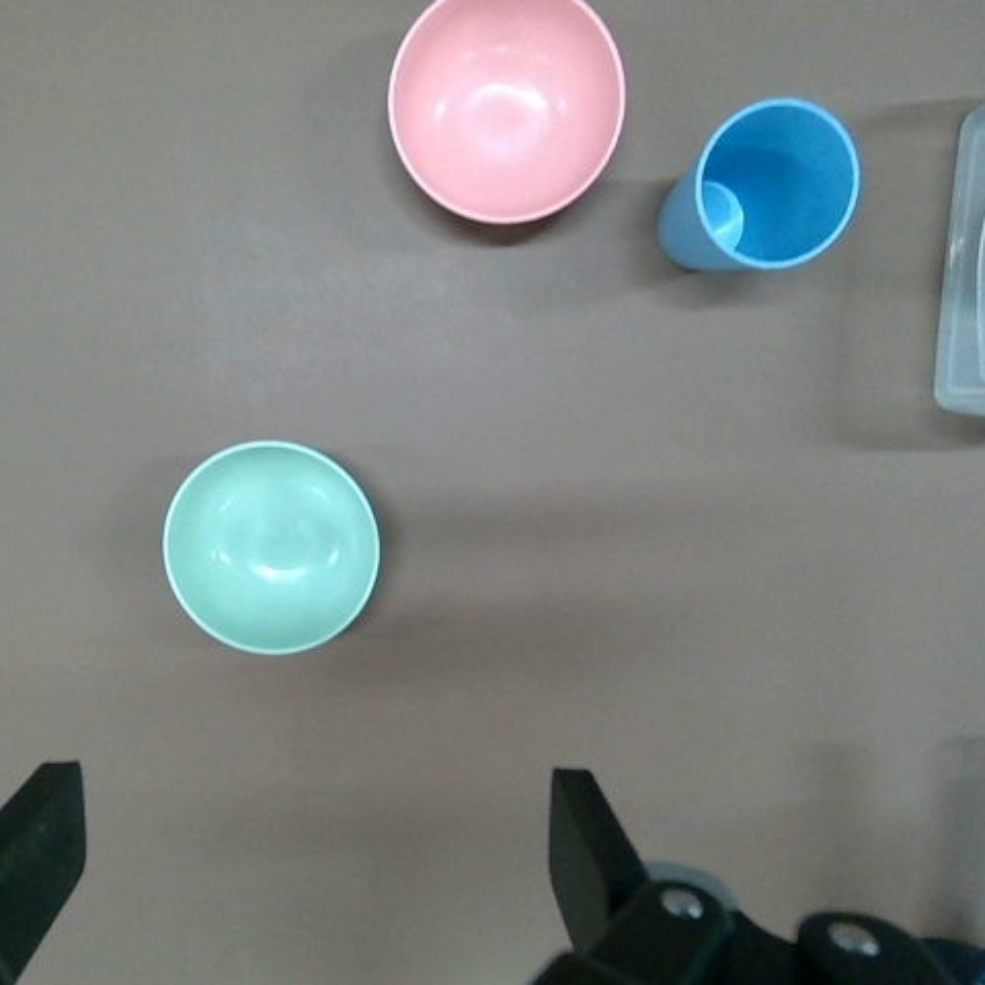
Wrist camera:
the bowl near [269, 538], width
a: 11 inches b: 5 inches
b
Please report the distance between the lens and the bowl near [269, 538].
a: 75 inches b: 21 inches c: 140 inches d: 40 inches
b
